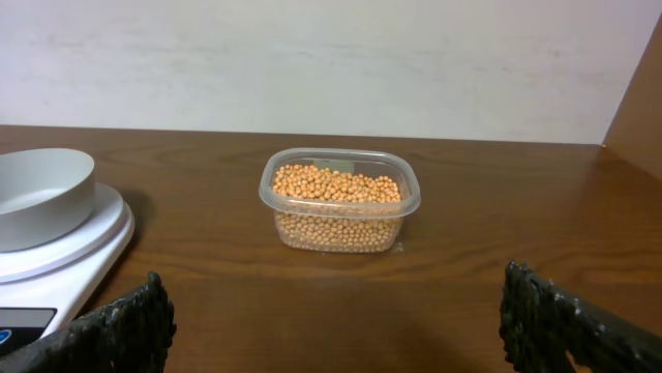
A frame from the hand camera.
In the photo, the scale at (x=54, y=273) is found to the left of the gripper.
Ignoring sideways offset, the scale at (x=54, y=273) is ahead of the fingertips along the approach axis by 6 in.
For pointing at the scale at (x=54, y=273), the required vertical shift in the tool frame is down.
